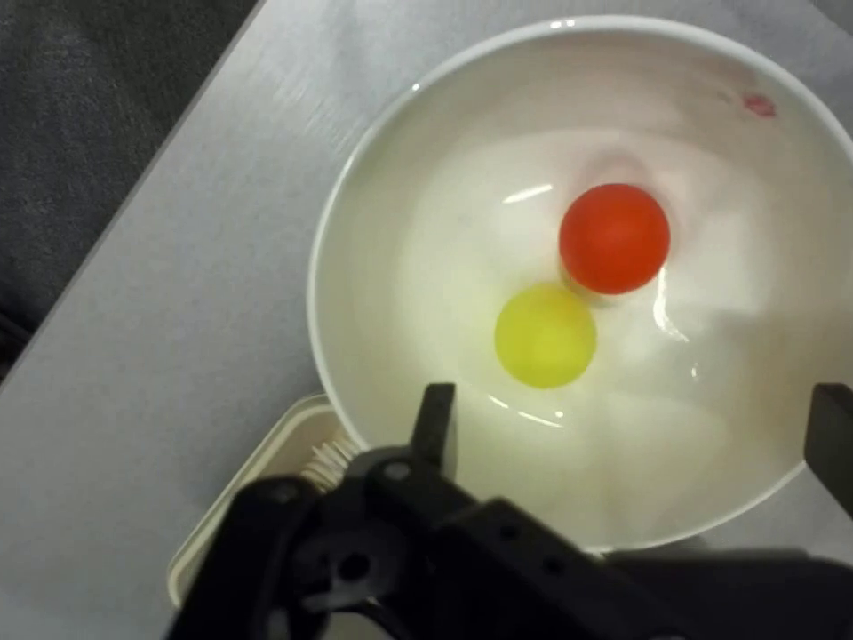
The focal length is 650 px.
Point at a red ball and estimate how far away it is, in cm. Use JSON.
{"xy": [617, 228], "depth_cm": 22.2}
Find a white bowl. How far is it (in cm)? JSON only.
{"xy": [636, 454], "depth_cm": 25.4}
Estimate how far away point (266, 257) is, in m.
0.278
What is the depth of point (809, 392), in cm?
21.8
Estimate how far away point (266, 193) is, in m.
0.267
